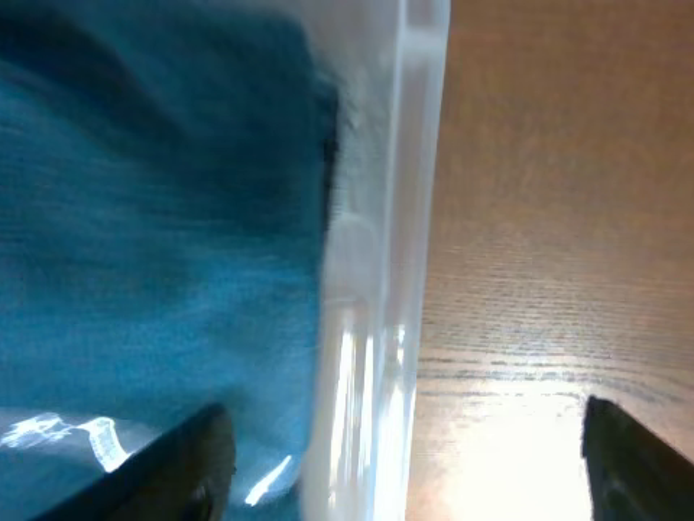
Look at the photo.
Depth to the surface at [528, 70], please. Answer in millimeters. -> 214 mm.
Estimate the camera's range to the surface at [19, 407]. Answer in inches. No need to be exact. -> 10 in.
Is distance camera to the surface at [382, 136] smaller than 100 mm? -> No.
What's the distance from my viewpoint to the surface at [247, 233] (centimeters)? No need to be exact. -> 24 cm.
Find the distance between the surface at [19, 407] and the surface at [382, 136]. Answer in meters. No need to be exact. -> 0.23 m.
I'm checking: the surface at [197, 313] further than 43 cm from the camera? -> No.
